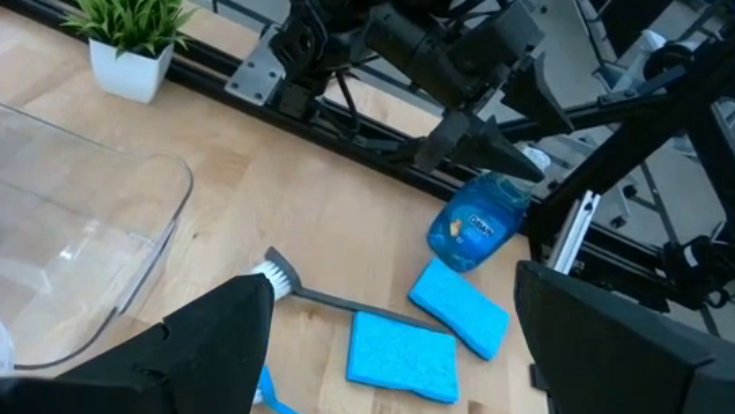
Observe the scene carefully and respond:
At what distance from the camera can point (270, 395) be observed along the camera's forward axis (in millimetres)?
321

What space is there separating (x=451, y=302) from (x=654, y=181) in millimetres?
2889

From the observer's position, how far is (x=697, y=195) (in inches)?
113.90

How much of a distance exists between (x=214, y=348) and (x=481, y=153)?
0.34 meters

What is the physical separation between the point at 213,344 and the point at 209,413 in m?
0.01

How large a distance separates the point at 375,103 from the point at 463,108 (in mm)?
285

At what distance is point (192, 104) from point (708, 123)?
0.59 meters

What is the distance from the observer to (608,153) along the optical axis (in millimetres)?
493

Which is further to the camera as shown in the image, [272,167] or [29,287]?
[272,167]

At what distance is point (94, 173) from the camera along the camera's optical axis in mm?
399

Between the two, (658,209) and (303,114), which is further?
(658,209)

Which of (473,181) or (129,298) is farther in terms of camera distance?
(473,181)

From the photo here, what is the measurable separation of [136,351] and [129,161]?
1.368ft

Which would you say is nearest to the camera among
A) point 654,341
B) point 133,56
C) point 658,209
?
point 654,341

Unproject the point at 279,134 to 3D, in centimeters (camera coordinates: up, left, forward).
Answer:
(8.9, 10.8, 53.3)

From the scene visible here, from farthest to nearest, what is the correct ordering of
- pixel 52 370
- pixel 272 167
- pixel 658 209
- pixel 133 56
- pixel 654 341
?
1. pixel 658 209
2. pixel 272 167
3. pixel 133 56
4. pixel 52 370
5. pixel 654 341

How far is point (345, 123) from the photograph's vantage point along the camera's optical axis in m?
0.57

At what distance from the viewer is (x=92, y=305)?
331 millimetres

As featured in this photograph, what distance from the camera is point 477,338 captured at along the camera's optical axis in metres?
0.44

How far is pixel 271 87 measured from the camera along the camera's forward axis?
0.54 meters

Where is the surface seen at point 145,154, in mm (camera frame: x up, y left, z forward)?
(53, 227, 436)

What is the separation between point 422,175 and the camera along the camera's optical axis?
1.859 ft

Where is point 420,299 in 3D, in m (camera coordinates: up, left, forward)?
(-0.093, -0.052, 0.444)
